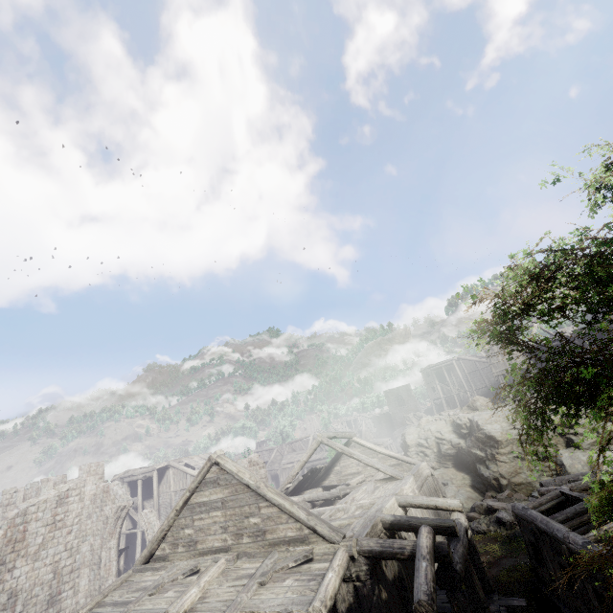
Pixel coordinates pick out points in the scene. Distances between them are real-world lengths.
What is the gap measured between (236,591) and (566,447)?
25.7m

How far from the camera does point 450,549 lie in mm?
7844

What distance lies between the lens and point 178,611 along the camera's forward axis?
26.0 ft

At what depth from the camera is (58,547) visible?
21547 millimetres

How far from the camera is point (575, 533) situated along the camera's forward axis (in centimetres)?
987

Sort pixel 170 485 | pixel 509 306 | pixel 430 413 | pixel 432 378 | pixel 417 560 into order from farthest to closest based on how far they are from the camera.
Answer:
pixel 430 413, pixel 432 378, pixel 170 485, pixel 417 560, pixel 509 306

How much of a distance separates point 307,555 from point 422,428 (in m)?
25.8

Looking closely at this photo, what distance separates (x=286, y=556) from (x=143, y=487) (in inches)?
1419

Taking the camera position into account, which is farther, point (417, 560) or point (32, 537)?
point (32, 537)

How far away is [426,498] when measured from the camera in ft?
38.9

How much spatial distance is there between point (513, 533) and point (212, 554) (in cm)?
1792

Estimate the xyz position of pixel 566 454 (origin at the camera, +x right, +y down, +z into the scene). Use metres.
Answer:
(18.28, 10.40, 21.55)

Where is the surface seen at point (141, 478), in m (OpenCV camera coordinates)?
(-18.45, 19.19, 34.22)

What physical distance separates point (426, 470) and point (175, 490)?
2886 centimetres

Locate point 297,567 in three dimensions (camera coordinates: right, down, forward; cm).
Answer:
(-25, 722, 848)

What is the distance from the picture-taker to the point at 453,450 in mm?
27422

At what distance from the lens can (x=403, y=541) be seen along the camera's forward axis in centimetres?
817

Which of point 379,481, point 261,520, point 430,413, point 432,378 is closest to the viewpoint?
point 261,520

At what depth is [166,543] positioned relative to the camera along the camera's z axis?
11422 millimetres

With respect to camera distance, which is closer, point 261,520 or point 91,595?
point 261,520

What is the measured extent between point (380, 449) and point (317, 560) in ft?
47.1

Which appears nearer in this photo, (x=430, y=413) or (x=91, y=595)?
(x=91, y=595)

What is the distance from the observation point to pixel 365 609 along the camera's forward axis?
7.75 metres
